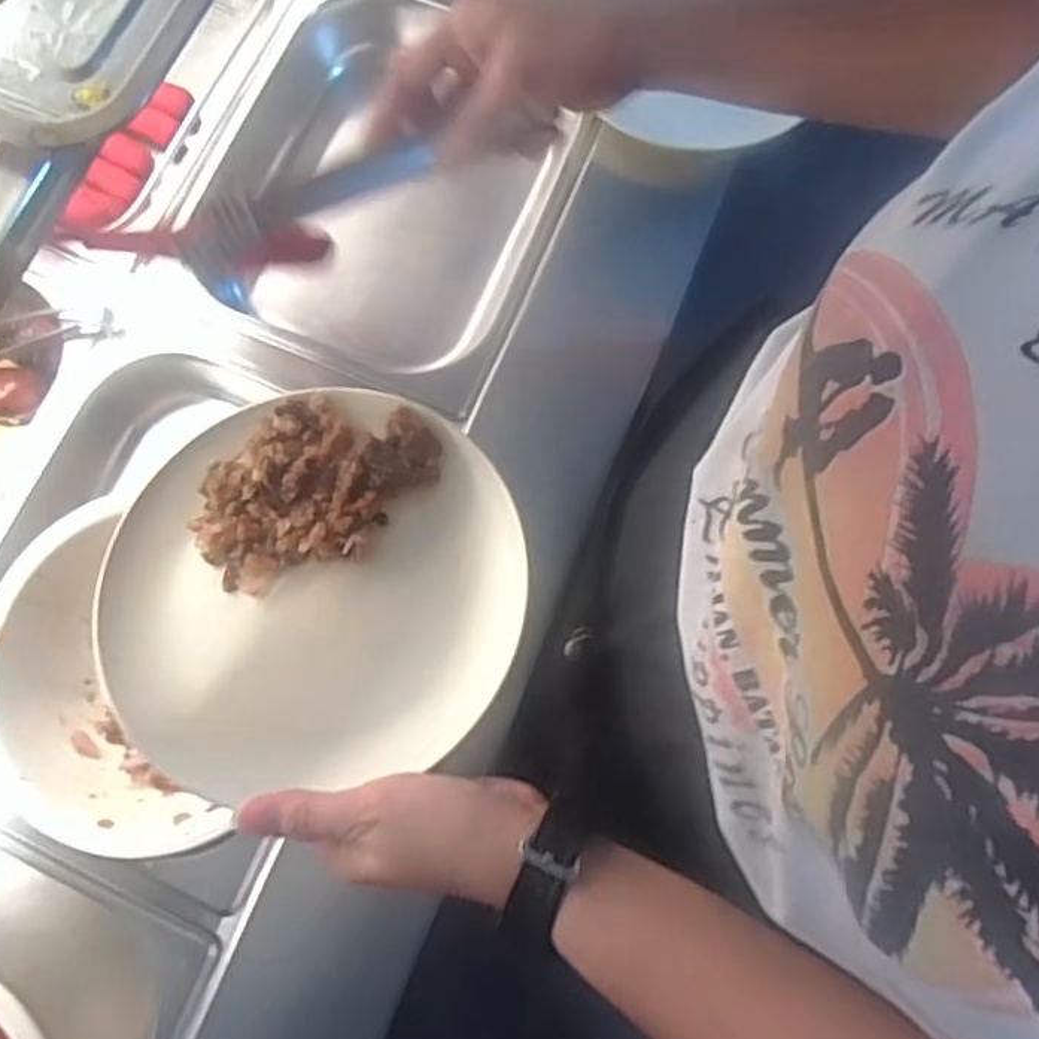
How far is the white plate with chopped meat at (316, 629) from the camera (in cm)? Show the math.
Edges: (93, 599), (527, 599)
True size ≈ 23.2 cm
Apparent size = 527 - 93 = 434 px
Focal length ≈ 860 px
Distance from the camera = focal length · true size / apparent size = 860 · 23.2 / 434 = 46.0 cm
